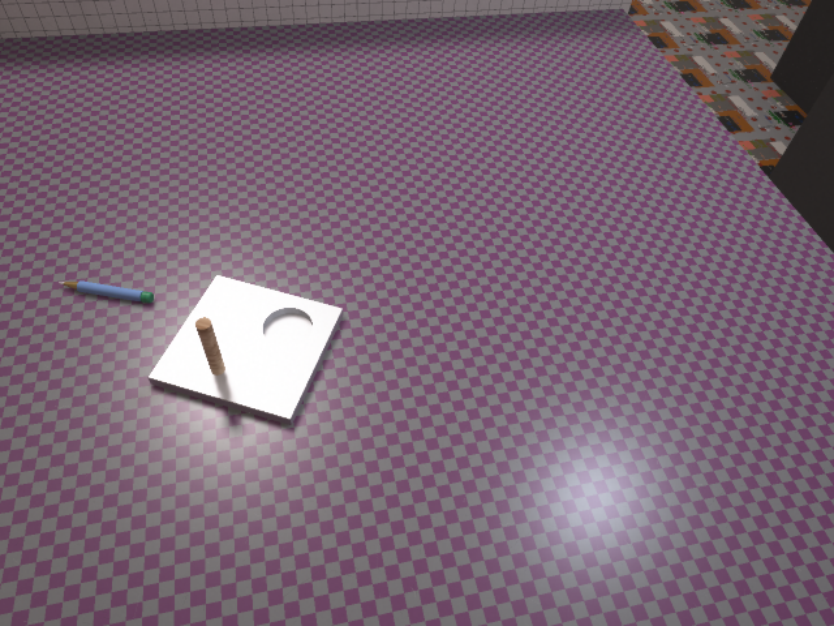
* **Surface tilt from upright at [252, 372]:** 90 deg
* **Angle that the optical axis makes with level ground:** 51 deg
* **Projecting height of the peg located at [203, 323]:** 6.2 centimeters
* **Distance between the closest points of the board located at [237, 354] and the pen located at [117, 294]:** 4.3 centimeters
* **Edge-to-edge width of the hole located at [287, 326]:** 4.4 centimeters
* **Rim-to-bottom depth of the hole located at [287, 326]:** 0.9 centimeters
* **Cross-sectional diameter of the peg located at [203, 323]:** 1.2 centimeters
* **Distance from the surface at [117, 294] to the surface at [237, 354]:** 13.3 centimeters
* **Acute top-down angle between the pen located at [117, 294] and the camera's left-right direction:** 9 deg
